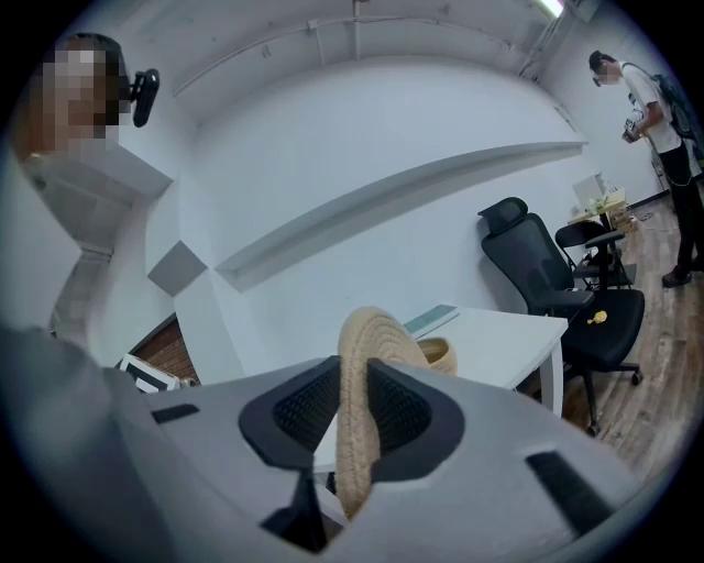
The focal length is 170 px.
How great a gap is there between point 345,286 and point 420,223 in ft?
1.794

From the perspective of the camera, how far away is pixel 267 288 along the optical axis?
89.2 cm

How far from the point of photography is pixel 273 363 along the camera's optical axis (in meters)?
0.850

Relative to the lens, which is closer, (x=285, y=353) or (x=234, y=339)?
(x=234, y=339)

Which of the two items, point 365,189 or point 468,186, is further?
point 468,186

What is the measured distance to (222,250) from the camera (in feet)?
2.461

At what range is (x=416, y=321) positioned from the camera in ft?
2.551

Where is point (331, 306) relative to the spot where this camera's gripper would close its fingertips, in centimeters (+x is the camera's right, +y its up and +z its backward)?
(-11.1, -10.5, -75.7)

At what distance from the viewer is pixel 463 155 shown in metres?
0.762

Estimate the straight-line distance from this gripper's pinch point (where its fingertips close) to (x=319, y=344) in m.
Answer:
0.825

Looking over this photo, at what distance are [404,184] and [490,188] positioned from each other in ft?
2.137

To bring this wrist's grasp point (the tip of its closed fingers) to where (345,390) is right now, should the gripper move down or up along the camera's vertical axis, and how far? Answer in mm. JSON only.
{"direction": "down", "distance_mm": 26}

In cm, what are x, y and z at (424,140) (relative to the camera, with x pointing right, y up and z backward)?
(40.5, 78.8, -75.9)

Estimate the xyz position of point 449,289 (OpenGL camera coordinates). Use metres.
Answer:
(0.523, -0.074, -0.836)

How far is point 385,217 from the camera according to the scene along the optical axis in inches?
35.14

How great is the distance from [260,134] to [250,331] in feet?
3.988

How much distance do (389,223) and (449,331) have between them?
619 millimetres

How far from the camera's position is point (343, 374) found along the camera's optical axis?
4.06 inches

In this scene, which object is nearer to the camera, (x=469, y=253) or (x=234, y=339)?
(x=234, y=339)

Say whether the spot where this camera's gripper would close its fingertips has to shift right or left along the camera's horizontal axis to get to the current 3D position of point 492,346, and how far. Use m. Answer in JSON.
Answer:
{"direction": "right", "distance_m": 0.373}

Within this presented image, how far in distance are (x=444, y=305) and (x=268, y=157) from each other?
49.14 inches

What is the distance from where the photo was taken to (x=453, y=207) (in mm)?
878

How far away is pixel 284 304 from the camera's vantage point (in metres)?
0.878

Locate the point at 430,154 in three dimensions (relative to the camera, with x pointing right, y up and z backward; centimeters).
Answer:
(42.3, 67.3, -74.8)

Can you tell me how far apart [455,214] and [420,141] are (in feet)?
1.574
